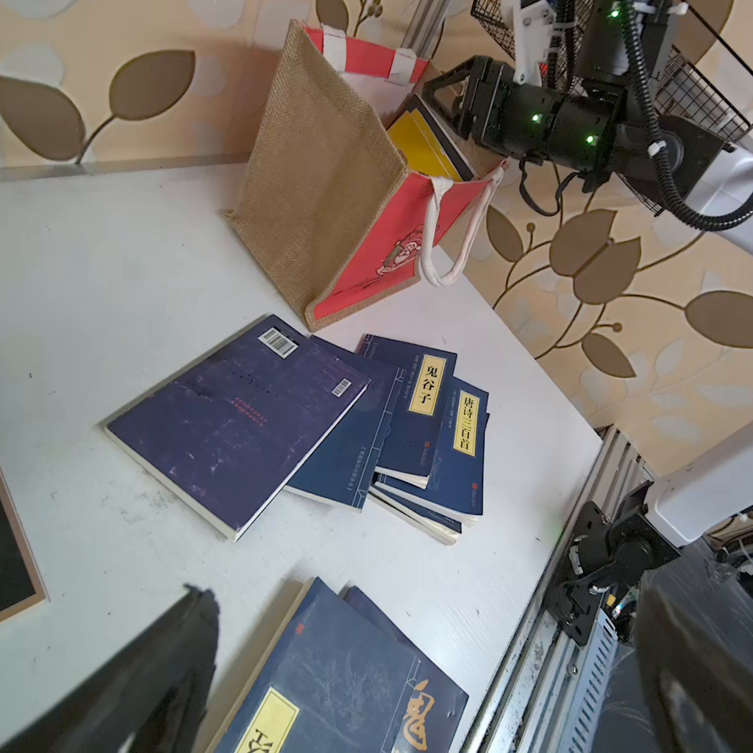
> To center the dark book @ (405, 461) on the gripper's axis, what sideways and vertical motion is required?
The alignment correction needed for the dark book @ (405, 461) in the gripper's own frame is 0.9 in to the left and 7.8 in down.
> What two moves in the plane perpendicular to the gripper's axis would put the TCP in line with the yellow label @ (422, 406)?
The in-plane displacement from the gripper axis to the yellow label @ (422, 406) amounts to 0.2 in to the left and 6.9 in down.
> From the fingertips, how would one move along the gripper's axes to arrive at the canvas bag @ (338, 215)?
Should be 3.8 in to the left, 1.0 in up and 16.6 in forward.
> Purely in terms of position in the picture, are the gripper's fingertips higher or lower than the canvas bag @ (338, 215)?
The gripper's fingertips are lower in the picture.
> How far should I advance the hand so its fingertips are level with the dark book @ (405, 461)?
It's 12.1 in.
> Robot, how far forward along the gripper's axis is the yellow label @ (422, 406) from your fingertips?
Something like 14.9 in.
